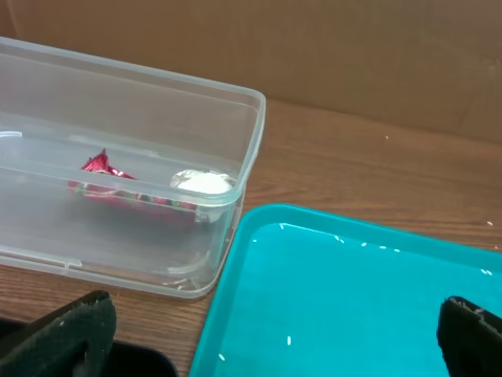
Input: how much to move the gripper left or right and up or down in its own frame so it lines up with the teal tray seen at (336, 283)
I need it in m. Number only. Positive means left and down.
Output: -0.053, 0.137
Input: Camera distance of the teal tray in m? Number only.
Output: 0.304
